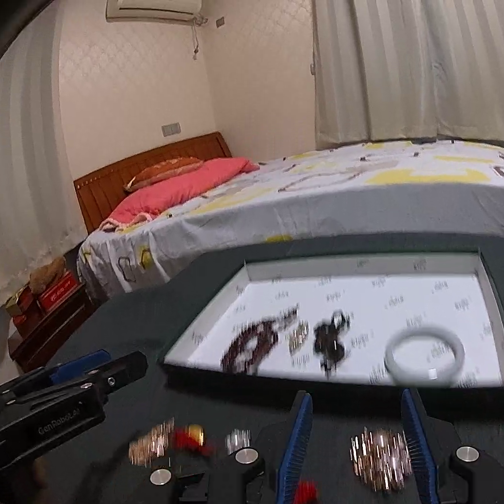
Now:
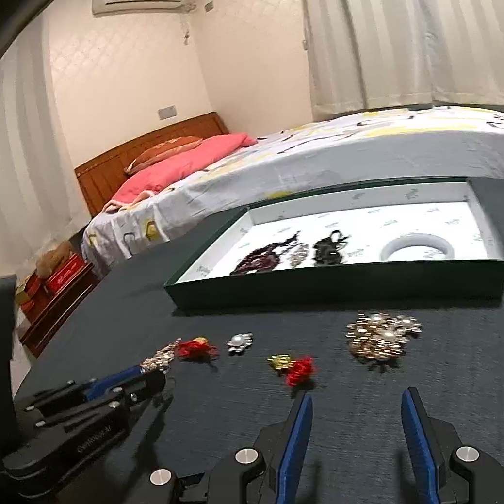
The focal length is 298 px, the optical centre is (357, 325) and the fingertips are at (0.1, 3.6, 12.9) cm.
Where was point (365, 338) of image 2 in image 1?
[369, 464]
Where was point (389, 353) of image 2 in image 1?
[393, 486]
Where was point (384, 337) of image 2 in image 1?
[389, 465]
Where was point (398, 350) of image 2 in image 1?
[402, 484]
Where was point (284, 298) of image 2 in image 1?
[284, 398]
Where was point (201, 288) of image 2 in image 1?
[195, 373]
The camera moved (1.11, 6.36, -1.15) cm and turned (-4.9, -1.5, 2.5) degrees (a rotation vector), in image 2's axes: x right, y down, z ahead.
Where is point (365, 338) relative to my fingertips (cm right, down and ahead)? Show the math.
Match in image 1: (369, 464)
Lens distortion: too large to triangulate
Depth by eye ≈ 19.7 cm
Right of the camera = (x - centre x) · depth / focal length = (365 - 357) · 19.7 / 298 = 0.5 cm
Down from the camera = (y - centre y) · depth / focal length = (338 - 325) · 19.7 / 298 = 0.9 cm
From the fingertips = (right, down, depth) - fingertips = (0.5, 0.9, 19.7) - (0.1, 3.6, 12.9) = (0.4, -2.7, 6.8) cm
Between the fingers? no
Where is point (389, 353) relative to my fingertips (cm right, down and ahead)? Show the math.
Match in image 1: (393, 486)
Lens distortion: too large to triangulate
Depth by eye ≈ 18.2 cm
Right of the camera = (x - centre x) · depth / focal length = (389 - 357) · 18.2 / 298 = 2.0 cm
Down from the camera = (y - centre y) · depth / focal length = (353 - 325) · 18.2 / 298 = 1.7 cm
From the fingertips = (right, down, depth) - fingertips = (2.0, 1.7, 18.2) - (0.1, 3.6, 12.9) = (1.9, -1.9, 5.3) cm
Between the fingers? no
